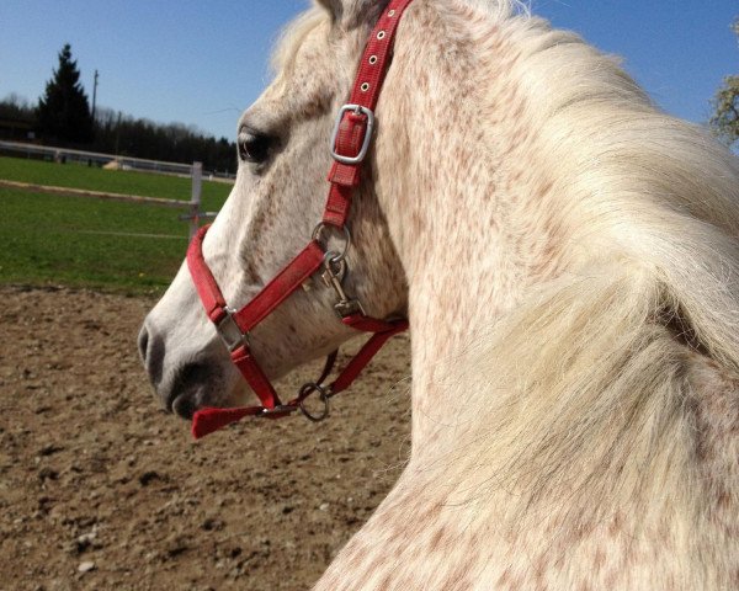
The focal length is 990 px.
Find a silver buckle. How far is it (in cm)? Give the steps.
Pixel: (366, 133)
Opposite edges: (346, 163), (360, 105)
Apparent size = √((360 - 346)² + (163 - 105)²) = 60 px
True size ≈ 5.7 cm
Distance = focal length × true size / apparent size = 990 × 5.7 / 60 = 94.0 cm
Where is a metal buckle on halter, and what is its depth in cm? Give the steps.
Pixel: (338, 286)
Opposite edges: (328, 251), (350, 315)
Apparent size = √((350 - 328)² + (315 - 251)²) = 68 px
True size ≈ 6.9 cm
Distance = focal length × true size / apparent size = 990 × 6.9 / 68 = 100.5 cm
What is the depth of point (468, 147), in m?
0.897
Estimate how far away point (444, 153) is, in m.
0.908
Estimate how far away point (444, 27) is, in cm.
94.7
